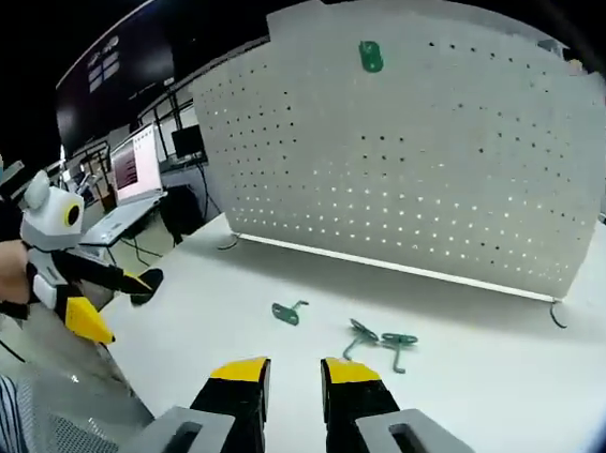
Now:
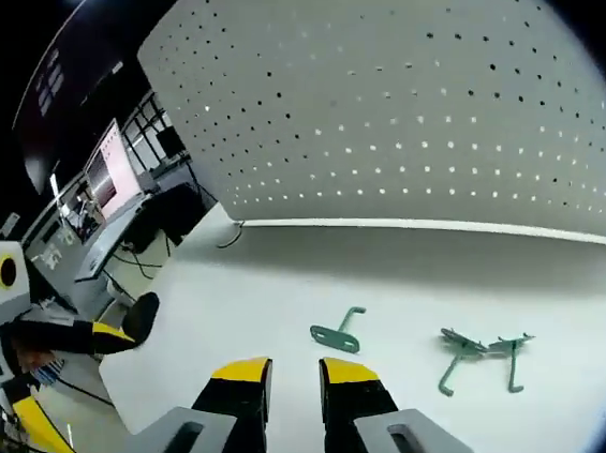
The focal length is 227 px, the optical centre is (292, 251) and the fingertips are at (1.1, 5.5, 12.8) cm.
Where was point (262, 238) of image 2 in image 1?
[251, 248]
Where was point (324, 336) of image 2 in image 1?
[279, 311]
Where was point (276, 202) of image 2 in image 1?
[267, 226]
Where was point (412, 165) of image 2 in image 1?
[374, 222]
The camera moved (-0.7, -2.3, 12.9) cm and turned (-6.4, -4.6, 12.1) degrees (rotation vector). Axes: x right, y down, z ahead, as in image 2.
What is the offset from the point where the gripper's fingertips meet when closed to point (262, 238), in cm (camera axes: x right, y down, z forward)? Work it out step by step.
Match in image 1: (251, 248)
Lens distortion: small
Corrected for the turn = (251, 248) rotated by (6.4, 4.6, -12.1) degrees = (267, 230)
Disparity in y = 230 - 238 = -8 px, too small to triangulate
Depth ≈ 34.2 cm
Right of the camera ≈ -4.6 cm
Down from the camera ≈ -2.1 cm
Offset = (right, down, depth) - fingertips = (-4.6, -2.1, 34.2) - (1.1, 5.5, 12.8) = (-5.7, -7.6, 21.4) cm
Is that point where the fingertips would close? no
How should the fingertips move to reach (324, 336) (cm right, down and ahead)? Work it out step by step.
Match in image 1: (279, 311)
Lens distortion: small
Corrected for the turn = (279, 311) rotated by (6.4, 4.6, -12.1) degrees = (307, 284)
Disparity in y = 284 - 336 = -52 px
Pixels from centre = 284 - 251 = 33 px
Depth = (focal length × move down - pixels from centre × move ahead) / disparity = (227 × (-2.3) - 33 × 12.9) / (-52) = (-522.1 - 425.7) / (-52) = -947.8 / (-52) = 18.2 cm
Right of the camera ≈ 2.7 cm
Down from the camera ≈ 7.2 cm
Offset = (right, down, depth) - fingertips = (2.7, 7.2, 18.2) - (1.1, 5.5, 12.8) = (1.6, 1.7, 5.4) cm
Is that point where the fingertips would close? no
